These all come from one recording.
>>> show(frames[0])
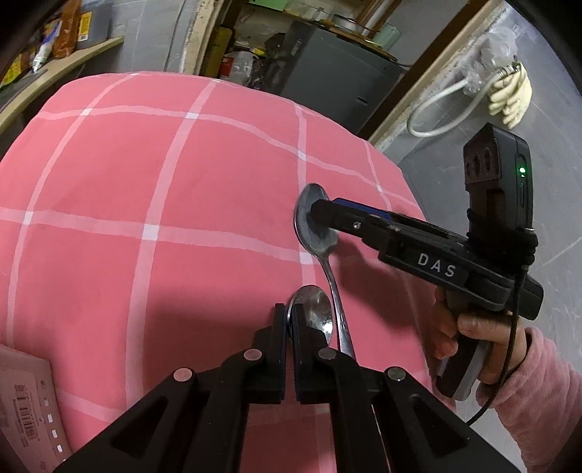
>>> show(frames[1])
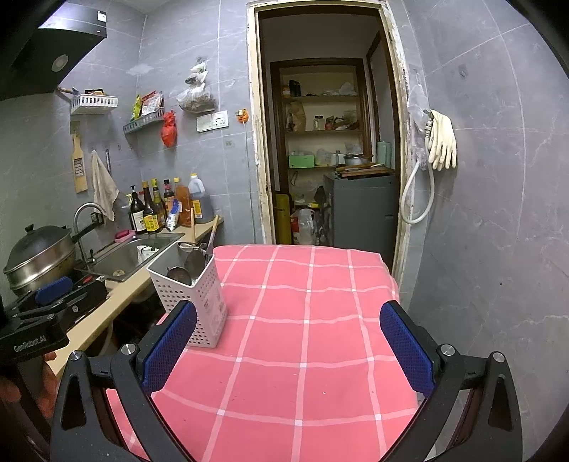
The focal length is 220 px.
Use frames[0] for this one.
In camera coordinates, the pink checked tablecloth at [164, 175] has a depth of 12.3 centimeters.
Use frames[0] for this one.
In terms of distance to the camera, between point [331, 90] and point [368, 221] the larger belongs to point [331, 90].
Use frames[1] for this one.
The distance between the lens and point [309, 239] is 203.4 centimeters.
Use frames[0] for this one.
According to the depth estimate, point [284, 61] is 84.9 centimeters from the camera.
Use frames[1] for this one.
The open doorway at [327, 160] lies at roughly 211.0 centimeters from the camera.
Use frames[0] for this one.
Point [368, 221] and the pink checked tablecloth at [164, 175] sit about 13.3 centimeters from each other.
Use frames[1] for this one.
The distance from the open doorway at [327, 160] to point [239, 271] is 186.8 centimeters.
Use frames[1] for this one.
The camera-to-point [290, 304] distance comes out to 45.4 centimeters.
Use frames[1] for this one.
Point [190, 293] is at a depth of 29.6 centimeters.
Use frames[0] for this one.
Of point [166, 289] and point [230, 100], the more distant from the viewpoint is point [230, 100].
